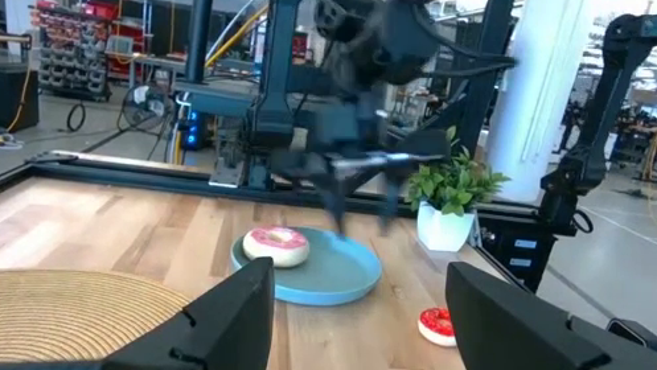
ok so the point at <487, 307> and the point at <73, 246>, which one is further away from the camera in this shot It's the point at <73, 246>.
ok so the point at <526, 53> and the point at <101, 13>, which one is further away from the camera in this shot It's the point at <101, 13>.
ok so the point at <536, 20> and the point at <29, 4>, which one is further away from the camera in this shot It's the point at <29, 4>.
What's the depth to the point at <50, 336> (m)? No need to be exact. About 0.3 metres from the camera.
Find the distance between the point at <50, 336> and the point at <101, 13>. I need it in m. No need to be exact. Just about 4.3 metres.
